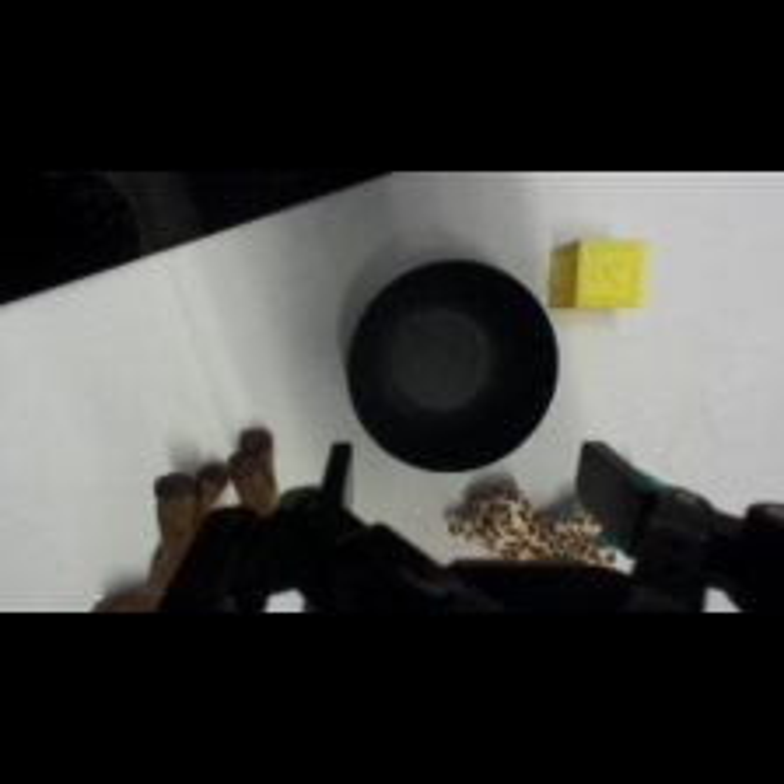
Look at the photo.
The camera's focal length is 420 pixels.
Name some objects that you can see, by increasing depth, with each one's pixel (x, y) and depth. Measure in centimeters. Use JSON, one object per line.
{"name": "brown plush toy", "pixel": [183, 502], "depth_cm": 35.6}
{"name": "yellow cube", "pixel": [586, 274], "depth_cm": 35.7}
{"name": "spotted plush toy", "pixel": [505, 523], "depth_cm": 38.0}
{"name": "black bowl", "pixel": [453, 365], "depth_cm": 40.8}

